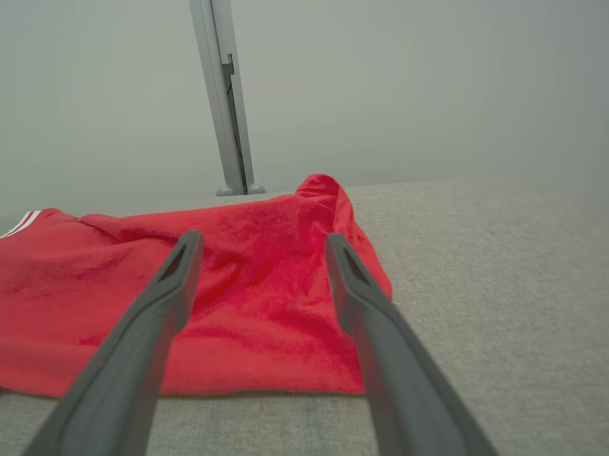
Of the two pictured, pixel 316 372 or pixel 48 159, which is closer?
pixel 316 372

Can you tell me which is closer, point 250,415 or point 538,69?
point 250,415

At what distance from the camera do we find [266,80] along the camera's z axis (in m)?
0.560

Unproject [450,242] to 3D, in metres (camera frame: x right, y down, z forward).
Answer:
(0.122, 0.012, 0.276)

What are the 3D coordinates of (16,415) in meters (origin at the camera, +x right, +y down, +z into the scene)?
(-0.158, 0.105, 0.147)

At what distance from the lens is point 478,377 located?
17.4cm

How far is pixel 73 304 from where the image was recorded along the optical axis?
20.8cm

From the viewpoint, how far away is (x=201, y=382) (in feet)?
0.526

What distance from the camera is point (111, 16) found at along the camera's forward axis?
0.483m

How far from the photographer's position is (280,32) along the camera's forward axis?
51.8 centimetres

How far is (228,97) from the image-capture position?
0.584 metres

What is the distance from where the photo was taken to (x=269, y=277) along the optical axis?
0.752 feet

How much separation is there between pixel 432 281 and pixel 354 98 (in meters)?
0.448

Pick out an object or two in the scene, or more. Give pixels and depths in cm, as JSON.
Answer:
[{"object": "garment", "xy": [86, 279], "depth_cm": 22.2}]

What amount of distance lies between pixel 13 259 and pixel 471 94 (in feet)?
2.319

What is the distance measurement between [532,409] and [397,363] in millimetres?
145

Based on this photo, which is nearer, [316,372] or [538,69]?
[316,372]

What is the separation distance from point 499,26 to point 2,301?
751 millimetres
